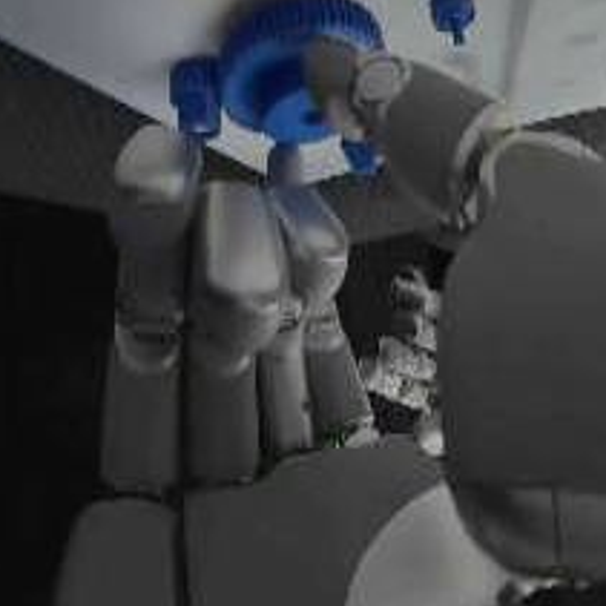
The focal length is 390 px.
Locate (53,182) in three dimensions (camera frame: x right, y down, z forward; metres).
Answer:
(-0.167, -0.055, 0.226)

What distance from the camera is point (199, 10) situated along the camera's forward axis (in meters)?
0.102

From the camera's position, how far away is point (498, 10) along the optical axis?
0.108m

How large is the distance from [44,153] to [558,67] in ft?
0.883

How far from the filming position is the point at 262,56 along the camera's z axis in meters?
0.109

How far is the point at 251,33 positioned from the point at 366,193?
26.2cm

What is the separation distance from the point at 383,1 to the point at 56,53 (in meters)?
0.112

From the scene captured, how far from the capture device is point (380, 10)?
11.0 cm

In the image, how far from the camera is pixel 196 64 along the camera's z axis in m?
0.123

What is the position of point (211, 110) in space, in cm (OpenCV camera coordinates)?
(-3.4, -5.2, 12.7)

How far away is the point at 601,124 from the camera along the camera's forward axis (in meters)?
0.226

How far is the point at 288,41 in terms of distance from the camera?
0.342 feet

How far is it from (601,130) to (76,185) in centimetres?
39.8

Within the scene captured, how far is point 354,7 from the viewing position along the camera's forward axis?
102mm

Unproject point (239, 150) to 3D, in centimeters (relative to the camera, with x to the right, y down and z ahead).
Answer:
(-3.7, -6.8, 21.4)

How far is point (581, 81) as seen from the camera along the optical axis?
0.505 feet
